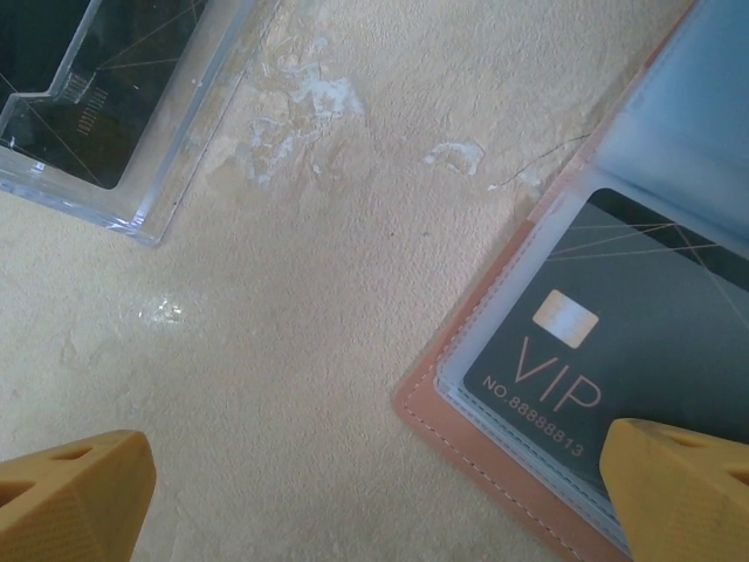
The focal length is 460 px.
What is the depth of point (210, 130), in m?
0.149
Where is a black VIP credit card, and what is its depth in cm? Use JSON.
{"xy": [627, 327], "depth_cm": 9.5}
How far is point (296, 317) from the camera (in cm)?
13.0
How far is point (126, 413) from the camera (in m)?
0.146
